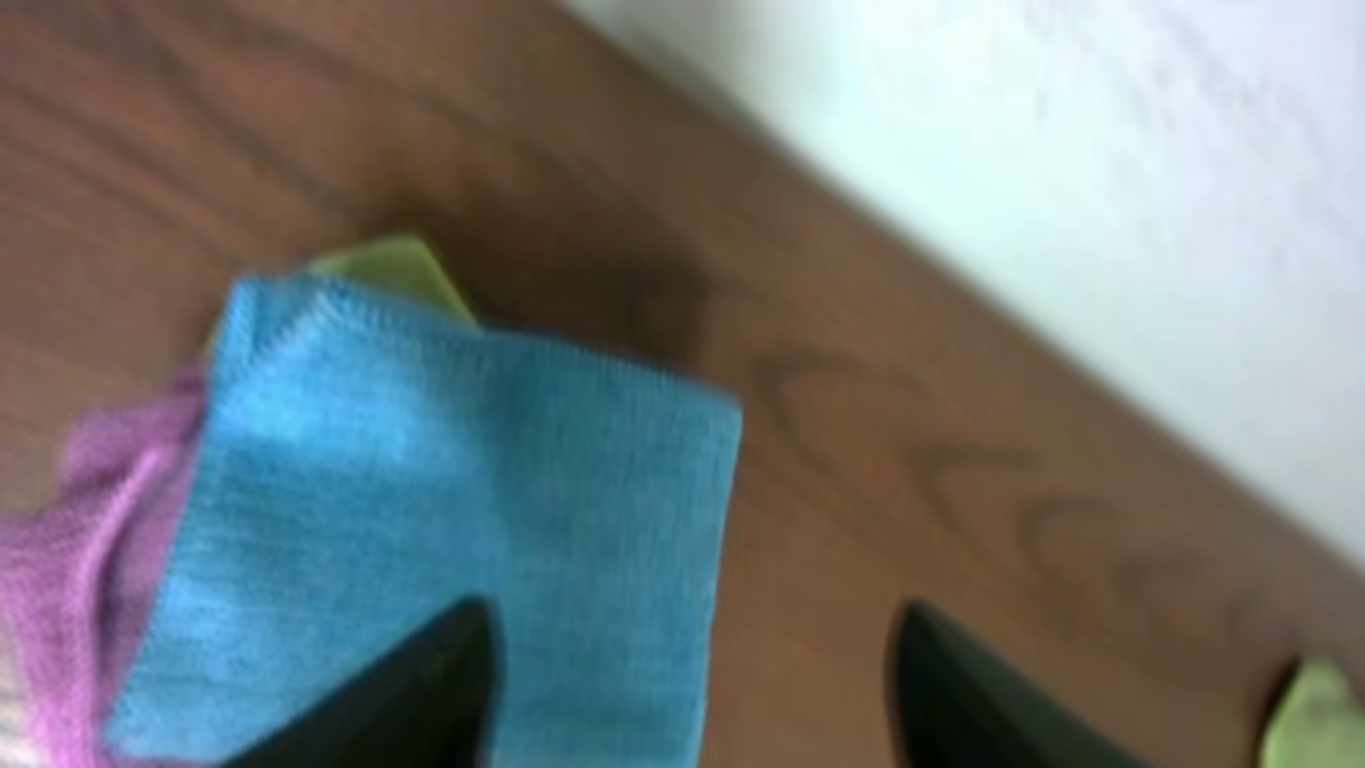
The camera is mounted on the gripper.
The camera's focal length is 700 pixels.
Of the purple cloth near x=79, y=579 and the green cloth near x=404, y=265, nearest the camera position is the purple cloth.
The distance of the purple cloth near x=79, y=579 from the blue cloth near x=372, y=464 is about 6.5 centimetres.
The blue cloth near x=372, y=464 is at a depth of 17.0 centimetres.
